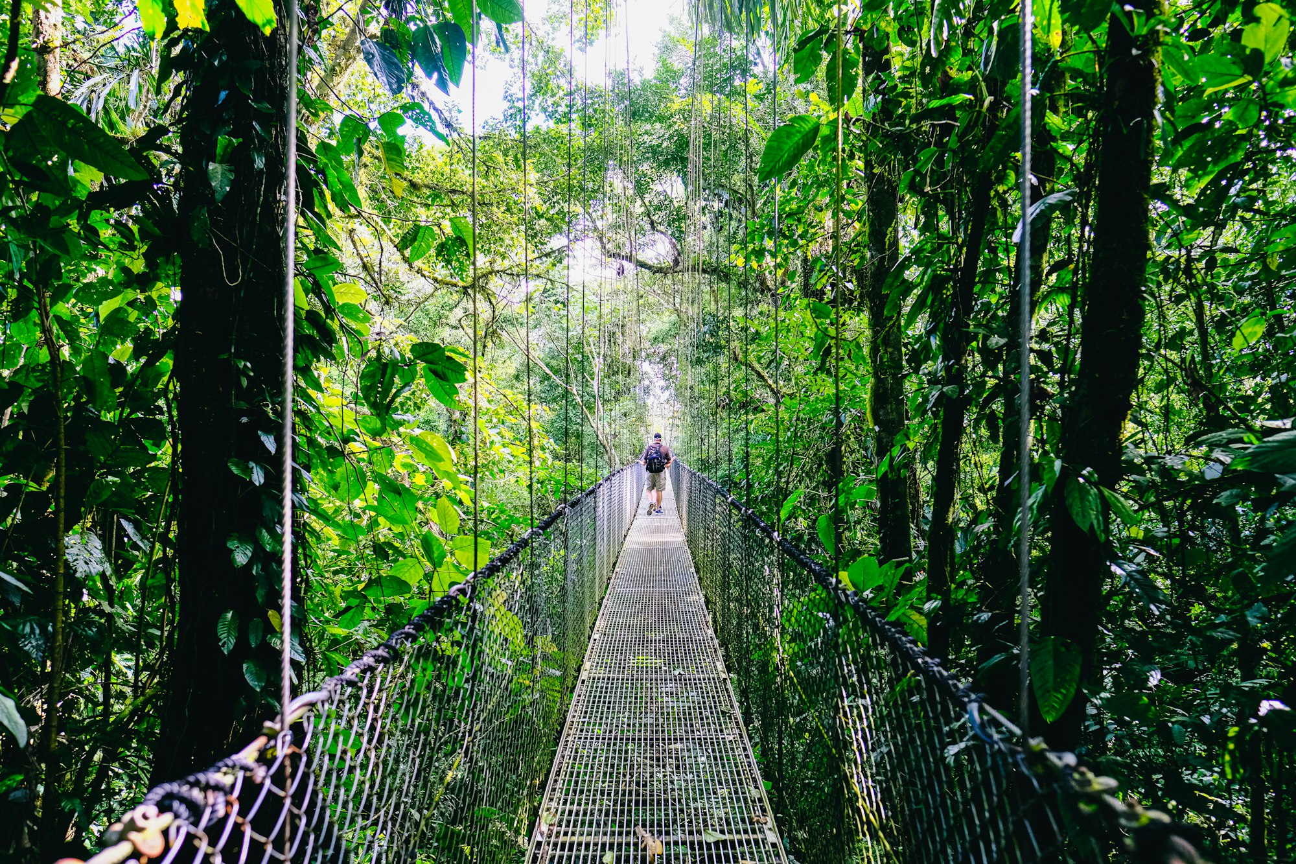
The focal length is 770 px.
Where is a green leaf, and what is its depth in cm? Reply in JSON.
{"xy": [1053, 676], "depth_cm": 231.1}
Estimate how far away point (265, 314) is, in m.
2.999
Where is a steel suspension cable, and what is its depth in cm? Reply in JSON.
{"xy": [526, 304], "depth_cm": 520.5}
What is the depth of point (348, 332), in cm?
336.6
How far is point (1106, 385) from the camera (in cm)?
243.7
